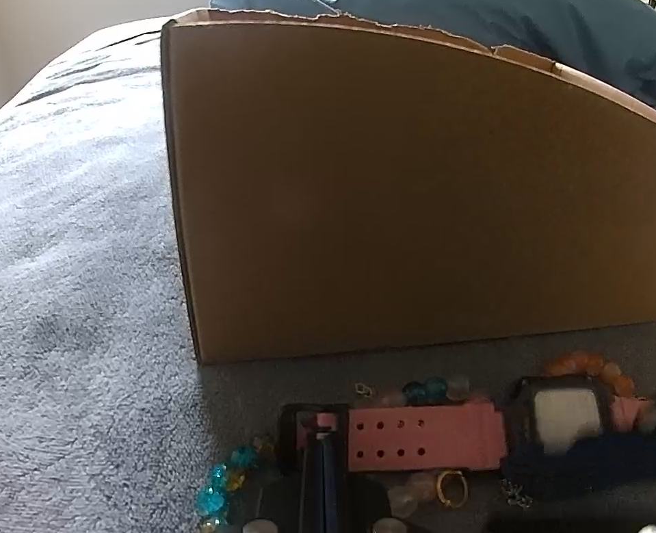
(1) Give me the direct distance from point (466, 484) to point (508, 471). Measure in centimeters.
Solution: about 1.5 cm
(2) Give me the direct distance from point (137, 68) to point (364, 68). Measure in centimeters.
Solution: about 64.4 cm
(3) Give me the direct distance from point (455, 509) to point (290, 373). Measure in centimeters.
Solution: about 7.1 cm
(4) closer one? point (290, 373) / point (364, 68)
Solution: point (364, 68)
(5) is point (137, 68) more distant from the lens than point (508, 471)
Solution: yes
